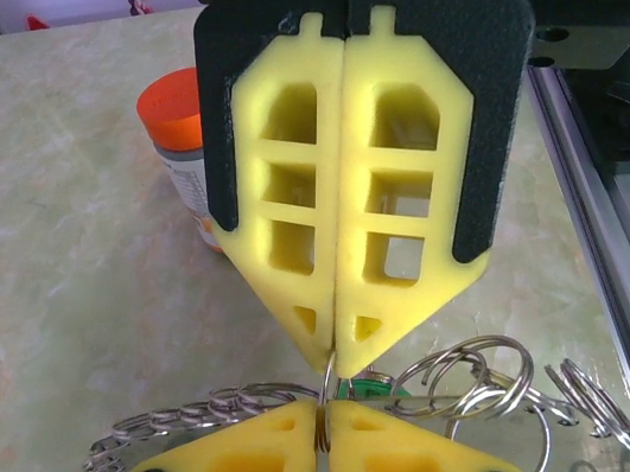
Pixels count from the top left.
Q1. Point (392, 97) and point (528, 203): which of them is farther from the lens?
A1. Point (528, 203).

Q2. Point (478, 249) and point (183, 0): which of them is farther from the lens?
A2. Point (183, 0).

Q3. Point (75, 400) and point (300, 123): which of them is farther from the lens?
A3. Point (75, 400).

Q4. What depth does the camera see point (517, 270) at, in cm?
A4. About 26.5 cm.

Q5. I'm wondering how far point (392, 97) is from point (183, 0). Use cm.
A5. About 69.7 cm.

